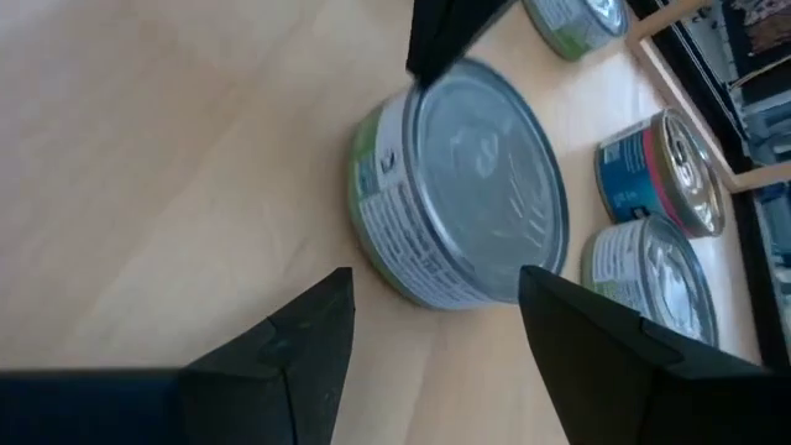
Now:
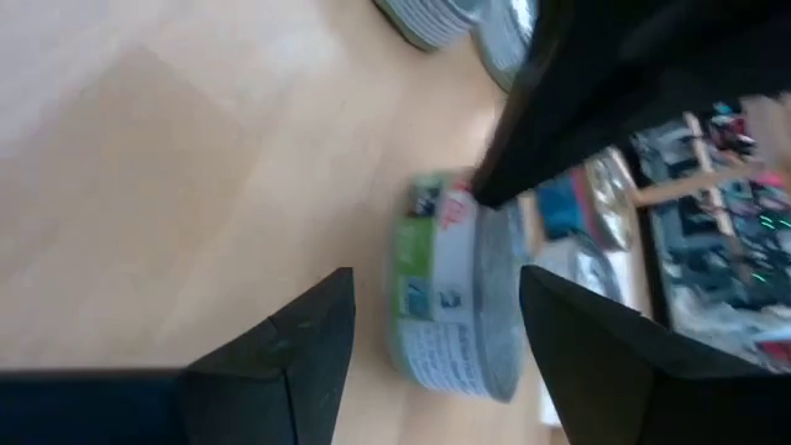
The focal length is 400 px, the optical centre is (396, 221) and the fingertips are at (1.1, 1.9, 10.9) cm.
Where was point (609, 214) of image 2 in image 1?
[693, 193]
